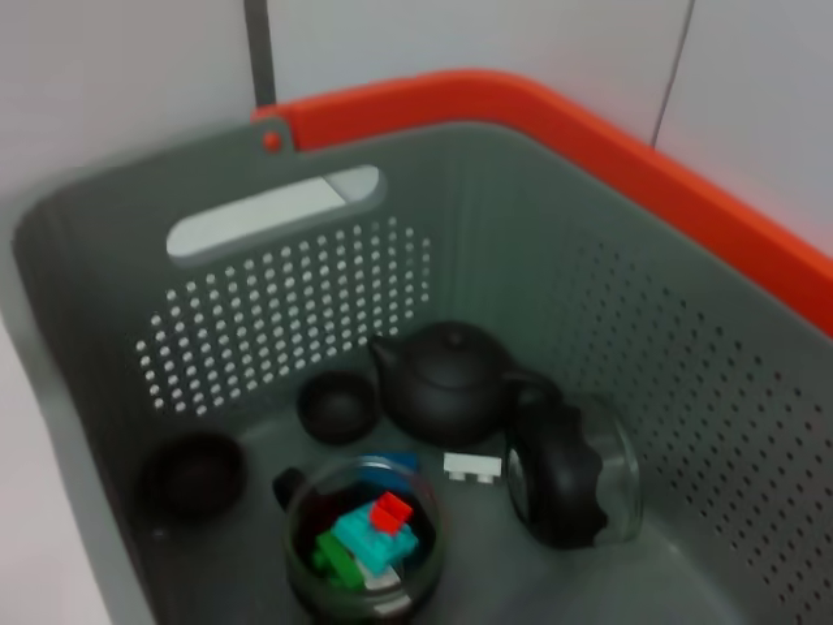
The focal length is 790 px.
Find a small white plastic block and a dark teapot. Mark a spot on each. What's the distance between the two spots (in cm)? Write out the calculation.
Small white plastic block: at (458, 465), depth ≈ 43.6 cm
Dark teapot: at (449, 380), depth ≈ 41.7 cm
Offset across the image ≈ 4.9 cm
Depth offset = 43.6 - 41.7 = 1.9 cm
Total distance = √(offset across the image² + depth offset²) = √(4.9² + 1.9²) = 5.3 cm
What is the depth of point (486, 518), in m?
0.423
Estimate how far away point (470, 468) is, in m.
0.435
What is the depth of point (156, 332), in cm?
37.8
